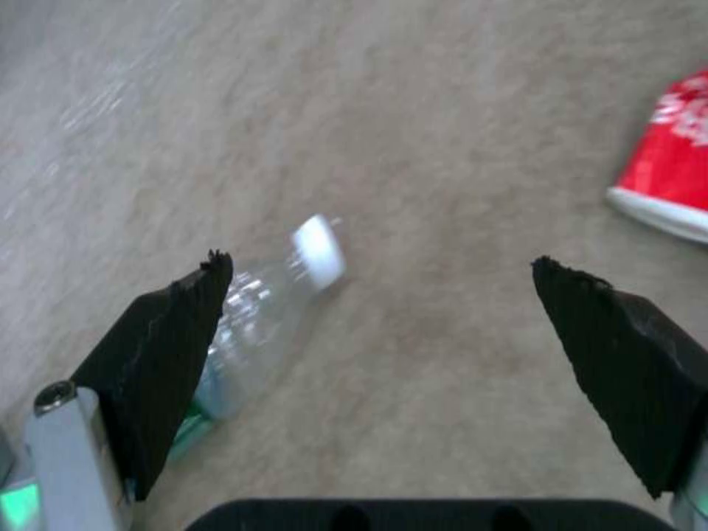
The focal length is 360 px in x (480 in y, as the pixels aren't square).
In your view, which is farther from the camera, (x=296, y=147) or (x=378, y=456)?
(x=296, y=147)

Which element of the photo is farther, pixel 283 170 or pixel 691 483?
pixel 283 170

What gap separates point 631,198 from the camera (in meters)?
0.21

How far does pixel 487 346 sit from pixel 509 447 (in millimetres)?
44

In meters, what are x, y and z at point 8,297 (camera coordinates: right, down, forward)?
(-0.270, 0.019, 0.277)

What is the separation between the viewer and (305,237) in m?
0.21

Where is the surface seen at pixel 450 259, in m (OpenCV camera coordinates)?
(0.061, -0.003, 0.228)

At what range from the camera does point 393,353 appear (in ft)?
0.73

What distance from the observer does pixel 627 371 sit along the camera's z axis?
8.4 centimetres

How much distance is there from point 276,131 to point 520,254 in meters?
0.18

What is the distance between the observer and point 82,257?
10.74 inches

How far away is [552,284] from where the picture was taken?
112 mm

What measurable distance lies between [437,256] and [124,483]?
0.19 meters

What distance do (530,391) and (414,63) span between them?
0.18 m

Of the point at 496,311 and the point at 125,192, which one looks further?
the point at 125,192

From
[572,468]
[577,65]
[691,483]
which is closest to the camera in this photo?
[691,483]

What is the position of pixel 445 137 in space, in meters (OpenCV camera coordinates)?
(0.061, -0.065, 0.243)

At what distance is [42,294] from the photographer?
0.893 feet

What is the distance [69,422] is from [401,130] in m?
0.23

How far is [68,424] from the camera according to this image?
0.199 ft

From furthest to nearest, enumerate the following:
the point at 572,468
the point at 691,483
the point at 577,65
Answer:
the point at 577,65 → the point at 572,468 → the point at 691,483

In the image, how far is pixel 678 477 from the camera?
75 millimetres

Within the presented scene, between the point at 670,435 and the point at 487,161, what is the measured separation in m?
0.18
